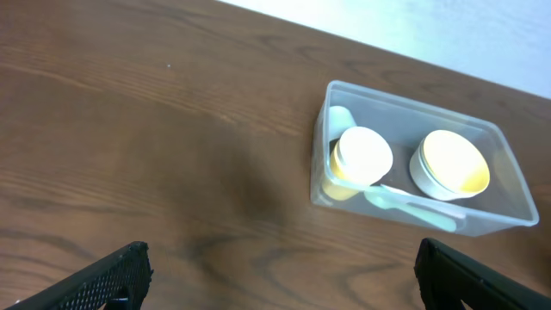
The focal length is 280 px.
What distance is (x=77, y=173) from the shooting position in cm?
36.9

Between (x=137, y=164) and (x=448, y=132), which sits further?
(x=448, y=132)

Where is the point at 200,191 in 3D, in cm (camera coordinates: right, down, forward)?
(-11.0, 5.1, 39.6)

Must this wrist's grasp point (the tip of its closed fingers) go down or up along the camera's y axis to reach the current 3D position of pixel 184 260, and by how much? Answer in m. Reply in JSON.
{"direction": "down", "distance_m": 0.096}

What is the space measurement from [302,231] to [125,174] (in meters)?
0.260

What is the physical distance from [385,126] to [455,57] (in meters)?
0.356

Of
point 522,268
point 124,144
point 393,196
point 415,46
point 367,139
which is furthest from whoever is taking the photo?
point 415,46

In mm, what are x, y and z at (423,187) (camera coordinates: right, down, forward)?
(243, 53, 465)

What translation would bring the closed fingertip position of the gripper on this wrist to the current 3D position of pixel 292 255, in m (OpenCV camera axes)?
(0.021, 0.102, 0.283)

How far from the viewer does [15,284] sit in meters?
0.294

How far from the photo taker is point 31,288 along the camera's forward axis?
11.63 inches

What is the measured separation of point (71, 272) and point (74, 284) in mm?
324

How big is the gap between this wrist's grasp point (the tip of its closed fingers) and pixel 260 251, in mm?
293

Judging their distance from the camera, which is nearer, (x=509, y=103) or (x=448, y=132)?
(x=448, y=132)

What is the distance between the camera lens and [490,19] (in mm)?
601

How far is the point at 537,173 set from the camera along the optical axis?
588 mm

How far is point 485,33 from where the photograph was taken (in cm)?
62.5

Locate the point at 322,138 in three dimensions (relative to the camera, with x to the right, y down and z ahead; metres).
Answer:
(0.062, -0.024, 0.386)

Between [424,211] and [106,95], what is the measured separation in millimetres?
512

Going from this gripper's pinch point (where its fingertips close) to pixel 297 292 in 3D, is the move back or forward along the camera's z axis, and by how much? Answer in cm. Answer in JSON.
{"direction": "forward", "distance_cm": 26.0}

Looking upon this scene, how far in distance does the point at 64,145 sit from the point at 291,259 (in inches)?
13.83

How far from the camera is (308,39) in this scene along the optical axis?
2.122 feet

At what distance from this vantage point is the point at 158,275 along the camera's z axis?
1.080ft

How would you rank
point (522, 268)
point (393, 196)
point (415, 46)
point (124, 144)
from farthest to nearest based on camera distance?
1. point (415, 46)
2. point (522, 268)
3. point (124, 144)
4. point (393, 196)

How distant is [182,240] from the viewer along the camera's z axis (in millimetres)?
356

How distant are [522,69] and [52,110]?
0.989m

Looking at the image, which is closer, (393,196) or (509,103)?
(393,196)
